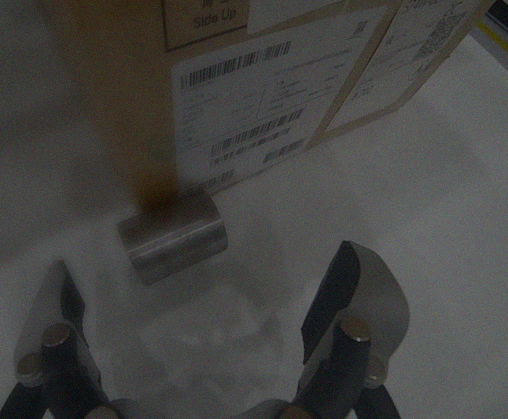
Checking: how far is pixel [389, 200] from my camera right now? 0.210 m
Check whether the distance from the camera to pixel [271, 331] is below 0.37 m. yes
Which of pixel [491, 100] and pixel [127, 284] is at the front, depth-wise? pixel [127, 284]
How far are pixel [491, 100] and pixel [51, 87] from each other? 0.401 m
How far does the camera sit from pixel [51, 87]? 0.201 m
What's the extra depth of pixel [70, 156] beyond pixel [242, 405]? 0.041 m
